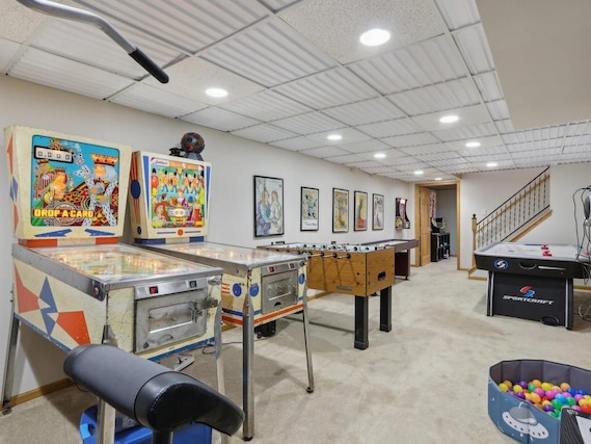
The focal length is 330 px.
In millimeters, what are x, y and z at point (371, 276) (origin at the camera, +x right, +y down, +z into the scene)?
(816, 578, 3476)

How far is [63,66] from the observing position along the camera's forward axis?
237 cm

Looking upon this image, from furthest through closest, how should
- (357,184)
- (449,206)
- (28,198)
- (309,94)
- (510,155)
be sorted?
(449,206)
(357,184)
(510,155)
(309,94)
(28,198)

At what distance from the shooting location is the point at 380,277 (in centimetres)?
371

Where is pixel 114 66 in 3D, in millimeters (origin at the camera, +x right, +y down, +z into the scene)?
(-1280, -1108, 2376)

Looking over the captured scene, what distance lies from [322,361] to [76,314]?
2.26 metres

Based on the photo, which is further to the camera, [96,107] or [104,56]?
[96,107]

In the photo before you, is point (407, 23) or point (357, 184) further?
point (357, 184)

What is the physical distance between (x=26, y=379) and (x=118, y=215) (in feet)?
4.77

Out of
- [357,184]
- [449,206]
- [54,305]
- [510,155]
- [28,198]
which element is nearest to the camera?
[54,305]

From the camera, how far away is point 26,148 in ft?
7.15

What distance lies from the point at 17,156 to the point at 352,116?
2830 millimetres

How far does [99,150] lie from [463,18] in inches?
101

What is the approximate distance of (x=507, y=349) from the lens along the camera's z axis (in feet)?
11.0

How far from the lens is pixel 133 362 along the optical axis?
0.56 meters

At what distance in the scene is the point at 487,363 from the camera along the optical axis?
3.03 m

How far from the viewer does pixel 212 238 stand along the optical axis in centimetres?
399

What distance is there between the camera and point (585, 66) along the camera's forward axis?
1926mm

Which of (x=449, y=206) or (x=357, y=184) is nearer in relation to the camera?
(x=357, y=184)

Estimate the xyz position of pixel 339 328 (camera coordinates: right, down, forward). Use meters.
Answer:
(0.55, 1.33, 4.09)

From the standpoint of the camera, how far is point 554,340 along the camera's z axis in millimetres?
3595

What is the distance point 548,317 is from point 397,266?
10.8ft

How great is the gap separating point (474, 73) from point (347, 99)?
1042mm
